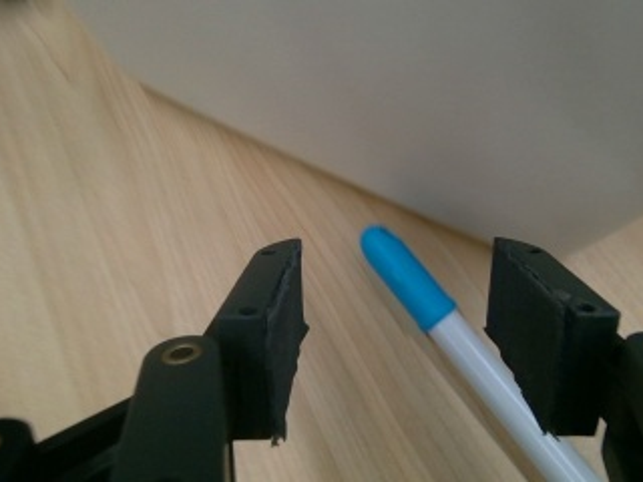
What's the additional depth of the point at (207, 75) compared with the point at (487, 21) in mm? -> Roughly 82mm
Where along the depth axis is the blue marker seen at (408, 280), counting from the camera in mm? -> Roughly 168mm
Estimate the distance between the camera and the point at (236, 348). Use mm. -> Roughly 74mm
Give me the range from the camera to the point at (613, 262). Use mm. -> Roughly 181mm
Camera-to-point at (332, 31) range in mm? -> Roughly 109mm
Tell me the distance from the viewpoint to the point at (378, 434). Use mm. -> Roughly 165mm
